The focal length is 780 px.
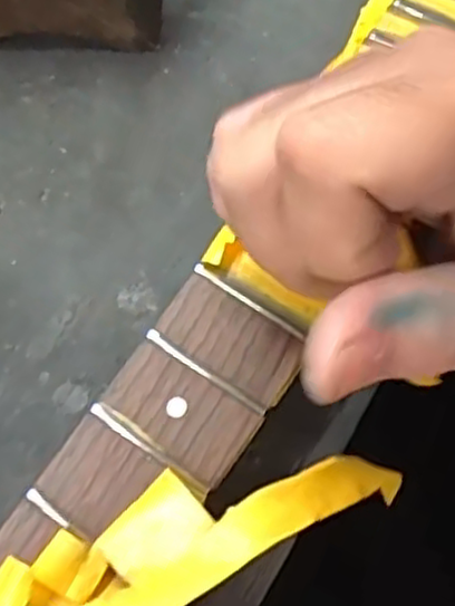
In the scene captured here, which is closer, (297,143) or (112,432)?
(297,143)

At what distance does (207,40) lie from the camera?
32.5 centimetres

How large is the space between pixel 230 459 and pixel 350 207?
102 mm

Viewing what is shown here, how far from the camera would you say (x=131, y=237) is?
29.1 cm

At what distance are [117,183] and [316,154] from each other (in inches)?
6.11

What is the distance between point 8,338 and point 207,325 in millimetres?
77

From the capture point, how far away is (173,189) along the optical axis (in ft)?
0.977

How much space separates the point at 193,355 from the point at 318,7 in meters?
0.176

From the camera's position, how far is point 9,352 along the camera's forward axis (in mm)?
275

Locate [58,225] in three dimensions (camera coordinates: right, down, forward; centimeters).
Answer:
(-6.4, -2.9, 29.3)

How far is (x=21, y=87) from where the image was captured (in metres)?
0.316

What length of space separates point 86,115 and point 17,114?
2.8 centimetres

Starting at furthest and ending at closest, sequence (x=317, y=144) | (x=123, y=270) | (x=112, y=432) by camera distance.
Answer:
1. (x=123, y=270)
2. (x=112, y=432)
3. (x=317, y=144)

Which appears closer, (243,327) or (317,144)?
(317,144)

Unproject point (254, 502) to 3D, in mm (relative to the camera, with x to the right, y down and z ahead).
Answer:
(7, 54, 215)

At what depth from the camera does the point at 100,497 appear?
0.229 metres

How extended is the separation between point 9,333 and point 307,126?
0.158 meters

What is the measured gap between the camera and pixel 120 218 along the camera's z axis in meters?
0.294

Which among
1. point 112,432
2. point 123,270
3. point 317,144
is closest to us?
point 317,144

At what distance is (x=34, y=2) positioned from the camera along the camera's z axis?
296 mm

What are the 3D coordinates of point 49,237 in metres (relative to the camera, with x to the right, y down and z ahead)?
(-0.067, -0.025, 0.292)

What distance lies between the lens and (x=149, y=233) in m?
0.291

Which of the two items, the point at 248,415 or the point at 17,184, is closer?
the point at 248,415
